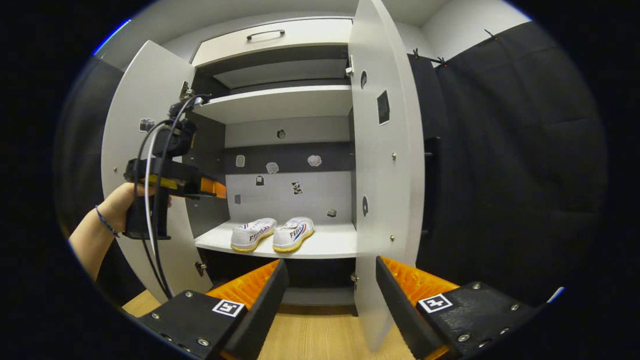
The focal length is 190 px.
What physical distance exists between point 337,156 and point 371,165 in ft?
1.417

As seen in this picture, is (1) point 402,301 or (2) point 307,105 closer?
(1) point 402,301

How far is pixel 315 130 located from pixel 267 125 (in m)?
0.195

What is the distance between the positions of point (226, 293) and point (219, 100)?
51.9 cm

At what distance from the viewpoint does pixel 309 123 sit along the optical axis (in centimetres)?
69.1

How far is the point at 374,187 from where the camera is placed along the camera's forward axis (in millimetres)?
263

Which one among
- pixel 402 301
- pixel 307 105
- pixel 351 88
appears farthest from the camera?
pixel 307 105

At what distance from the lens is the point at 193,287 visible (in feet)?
1.205

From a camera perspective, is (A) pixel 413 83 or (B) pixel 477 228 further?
(B) pixel 477 228

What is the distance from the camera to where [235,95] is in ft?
1.392

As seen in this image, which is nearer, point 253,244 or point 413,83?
point 413,83

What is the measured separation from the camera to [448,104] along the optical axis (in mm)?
812

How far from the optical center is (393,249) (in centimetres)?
18.3

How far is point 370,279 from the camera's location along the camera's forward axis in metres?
0.287

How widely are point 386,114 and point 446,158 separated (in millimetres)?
868

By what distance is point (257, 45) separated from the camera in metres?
0.390

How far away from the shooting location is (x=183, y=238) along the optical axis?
39.5 centimetres

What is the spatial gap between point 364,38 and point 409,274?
0.367m

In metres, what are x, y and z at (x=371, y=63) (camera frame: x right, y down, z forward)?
(0.072, -0.188, 0.211)

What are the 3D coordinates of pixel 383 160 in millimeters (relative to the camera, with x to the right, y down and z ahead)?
(76, -26, 214)

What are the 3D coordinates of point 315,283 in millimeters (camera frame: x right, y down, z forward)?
(-22, 432, 589)

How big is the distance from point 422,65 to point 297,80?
2.620 ft

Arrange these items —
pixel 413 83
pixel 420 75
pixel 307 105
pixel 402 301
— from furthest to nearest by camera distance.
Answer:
1. pixel 420 75
2. pixel 307 105
3. pixel 413 83
4. pixel 402 301
